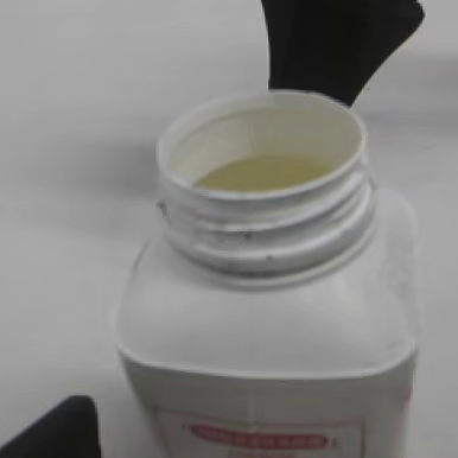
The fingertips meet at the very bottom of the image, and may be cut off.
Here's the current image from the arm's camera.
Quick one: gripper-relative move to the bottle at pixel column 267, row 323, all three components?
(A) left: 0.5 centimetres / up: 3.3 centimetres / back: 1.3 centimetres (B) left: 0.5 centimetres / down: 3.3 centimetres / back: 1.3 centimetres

A

